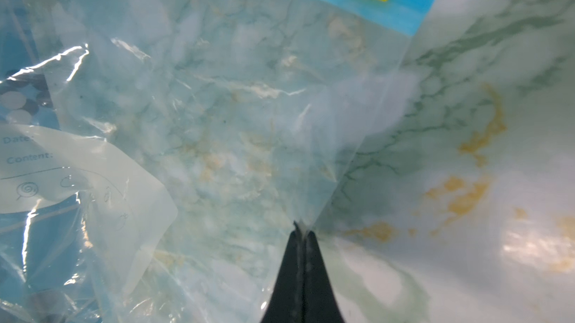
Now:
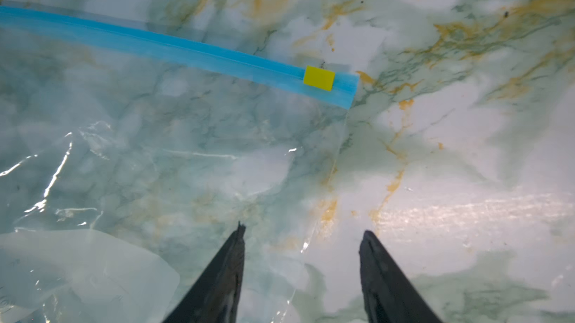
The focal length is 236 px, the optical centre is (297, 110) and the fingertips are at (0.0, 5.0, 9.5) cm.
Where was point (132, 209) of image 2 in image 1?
[163, 140]
